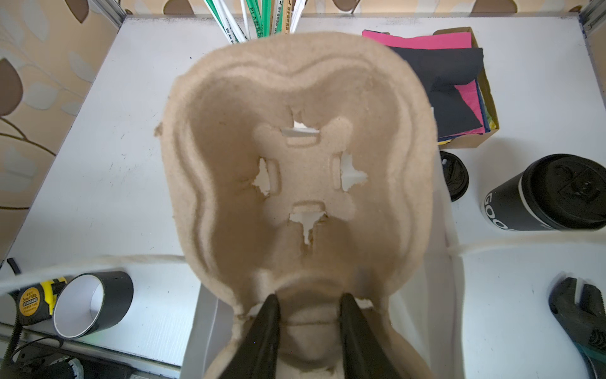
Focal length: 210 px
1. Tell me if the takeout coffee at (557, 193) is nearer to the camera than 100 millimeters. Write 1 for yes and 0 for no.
0
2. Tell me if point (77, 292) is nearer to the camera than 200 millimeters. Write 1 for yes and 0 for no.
0
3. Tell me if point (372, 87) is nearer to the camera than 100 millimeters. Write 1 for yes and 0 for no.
1
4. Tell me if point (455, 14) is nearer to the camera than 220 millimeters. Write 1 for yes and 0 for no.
0
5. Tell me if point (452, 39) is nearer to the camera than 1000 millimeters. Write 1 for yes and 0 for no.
1
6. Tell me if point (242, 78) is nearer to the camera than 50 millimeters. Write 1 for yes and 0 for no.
0
